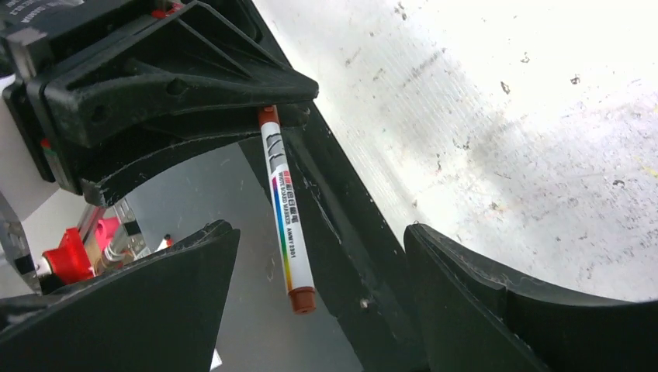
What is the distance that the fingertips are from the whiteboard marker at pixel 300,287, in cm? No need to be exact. 3 cm
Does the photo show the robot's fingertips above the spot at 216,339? yes
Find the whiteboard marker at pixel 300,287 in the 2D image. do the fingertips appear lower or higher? higher
